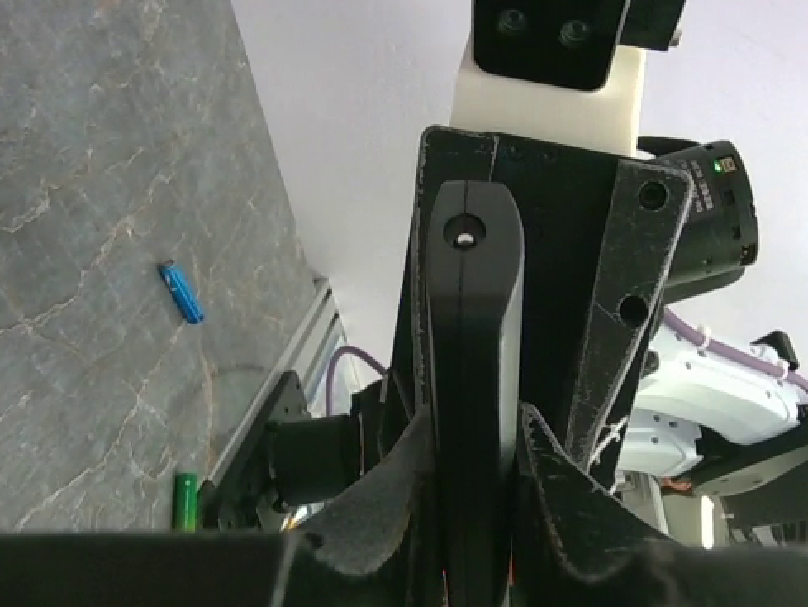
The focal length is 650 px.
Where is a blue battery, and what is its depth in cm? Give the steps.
Location: (172, 277)
Edges: (165, 261), (199, 324)
Span in pixels = √((199 − 165)² + (324 − 261)²) = 72 px
True span ≈ 4.4 cm
Distance from the camera = focal length × true span / span in pixels = 650 × 4.4 / 72 = 39.7 cm
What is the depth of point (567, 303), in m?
0.187
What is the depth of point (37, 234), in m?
0.285
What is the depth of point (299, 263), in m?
0.660
